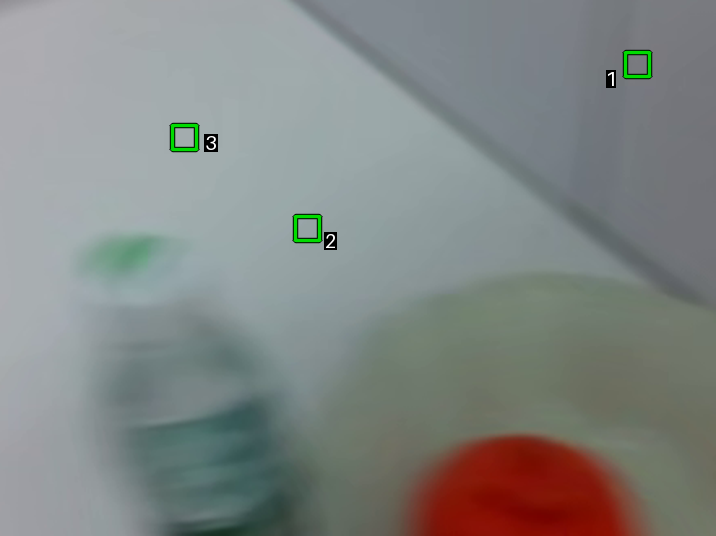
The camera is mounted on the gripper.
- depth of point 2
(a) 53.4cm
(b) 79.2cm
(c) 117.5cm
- (a)
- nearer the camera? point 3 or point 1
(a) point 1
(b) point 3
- (a)
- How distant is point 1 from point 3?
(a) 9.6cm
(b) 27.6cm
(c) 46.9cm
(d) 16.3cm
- (b)
